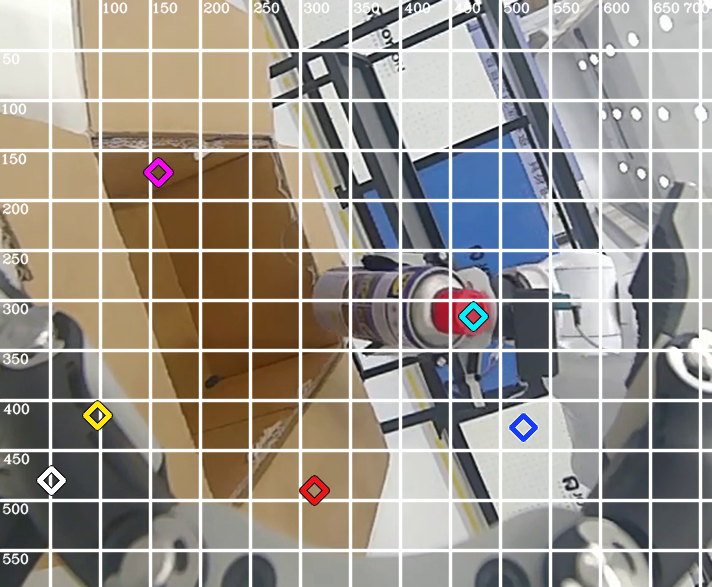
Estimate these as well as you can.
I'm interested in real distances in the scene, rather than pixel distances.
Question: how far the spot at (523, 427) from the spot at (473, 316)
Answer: 3.289 metres

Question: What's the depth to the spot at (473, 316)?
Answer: 0.428 metres

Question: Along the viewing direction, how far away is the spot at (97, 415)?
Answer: 0.082 metres

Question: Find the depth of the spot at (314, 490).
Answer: 0.468 metres

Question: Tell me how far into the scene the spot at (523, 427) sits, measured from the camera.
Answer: 3.519 metres

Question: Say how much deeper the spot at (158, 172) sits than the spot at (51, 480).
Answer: 0.452 metres

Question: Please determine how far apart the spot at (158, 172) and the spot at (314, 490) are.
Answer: 0.294 metres

